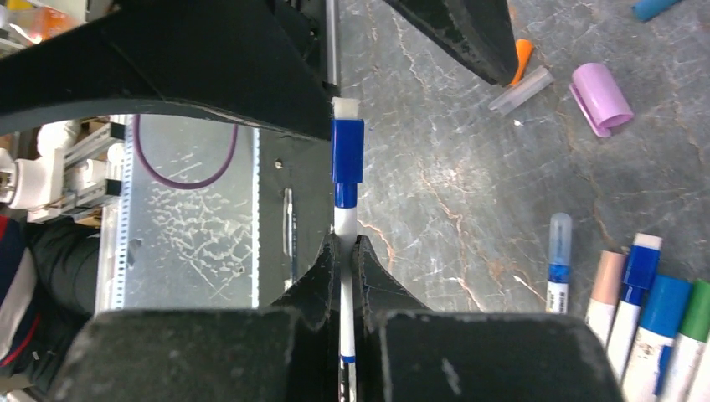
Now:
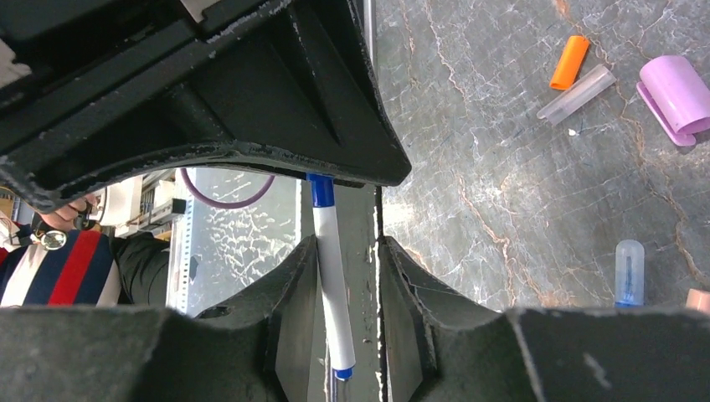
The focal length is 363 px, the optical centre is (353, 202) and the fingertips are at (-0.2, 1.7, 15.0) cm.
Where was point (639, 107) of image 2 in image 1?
[570, 104]
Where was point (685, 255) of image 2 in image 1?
[600, 224]
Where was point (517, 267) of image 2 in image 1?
[468, 239]
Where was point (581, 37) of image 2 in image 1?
[526, 41]
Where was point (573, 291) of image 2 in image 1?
[515, 257]
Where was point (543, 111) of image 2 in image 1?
[494, 103]
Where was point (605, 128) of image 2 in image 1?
[544, 120]
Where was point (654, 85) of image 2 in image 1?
[583, 86]
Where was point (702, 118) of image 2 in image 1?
[616, 115]
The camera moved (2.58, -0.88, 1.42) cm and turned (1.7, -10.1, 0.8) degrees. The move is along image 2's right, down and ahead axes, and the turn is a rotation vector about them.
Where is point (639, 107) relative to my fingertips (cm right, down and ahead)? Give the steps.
Same point in image 1: (570, 104)
Lens distortion: small
With the camera's turn undone = (570, 104) rotated by (-1.7, 10.1, -0.8) degrees = (664, 99)
Parallax in x = 664 - 639 = 25 px
Pixels from centre = 664 - 353 = 311 px
Depth = (focal length × move right - pixels from centre × move ahead) / parallax = (363 × 2.58 - 311 × 1.42) / 25 = (936.54 - 441.62) / 25 = 494.92 / 25 = 19.8 cm
Right of the camera ≈ 15.8 cm
Down from the camera ≈ -5.2 cm
From the fingertips = (right, down, depth) - fingertips = (15.8, -5.2, 19.8) - (-0.2, 1.7, 15.0) = (16.0, -6.9, 4.8) cm
Would the fingertips close on that exact spot? no
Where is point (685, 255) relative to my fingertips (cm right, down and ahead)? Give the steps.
Same point in image 1: (600, 224)
Lens distortion: small
With the camera's turn undone = (600, 224) rotated by (-1.7, 10.1, -0.8) degrees = (709, 235)
Parallax in x = 709 - 685 = 24 px
Pixels from centre = 709 - 353 = 356 px
Depth = (focal length × move right - pixels from centre × move ahead) / parallax = (363 × 2.58 - 356 × 1.42) / 24 = (936.54 - 505.52) / 24 = 431.02 / 24 = 18.0 cm
Right of the camera ≈ 16.7 cm
Down from the camera ≈ 2.6 cm
From the fingertips = (right, down, depth) - fingertips = (16.7, 2.6, 18.0) - (-0.2, 1.7, 15.0) = (16.9, 0.9, 3.0) cm
Would the fingertips close on that exact spot? no
